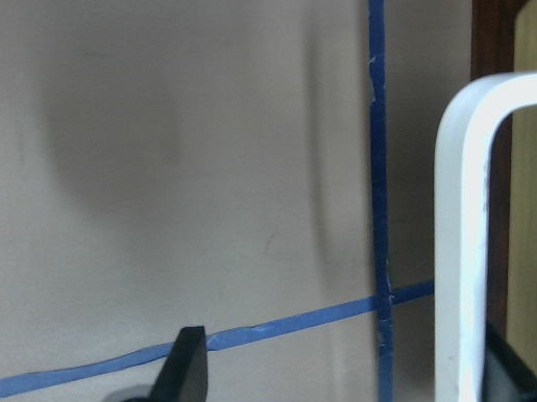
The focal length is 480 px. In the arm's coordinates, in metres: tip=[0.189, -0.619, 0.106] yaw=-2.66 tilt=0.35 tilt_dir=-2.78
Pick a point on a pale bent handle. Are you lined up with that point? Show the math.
Pale bent handle: pixel (472, 118)
Going straight down, the gripper lands at: (247, 244)
Gap right in the image ≈ 0.033 m
Gap up in the image ≈ 0.073 m
Image right, in the arm's axes = (cos(yaw), sin(yaw)) = (cos(-2.66), sin(-2.66)) = (-0.886, -0.463)
Image up, in the arm's axes = (-sin(yaw), cos(yaw)) = (0.463, -0.886)
Move = gap right × image right + gap up × image up = 0.033 × (-0.886, -0.463) + 0.073 × (0.463, -0.886) = (0.005, -0.080) m
New position = tip + move = (0.189, -0.619) + (0.005, -0.080) = (0.194, -0.699) m
Distance to move = √(0.005² + (-0.080)²) = 0.080 m
Lined up (within 0.02 m)? 0.080 ≥ 0.02, so no
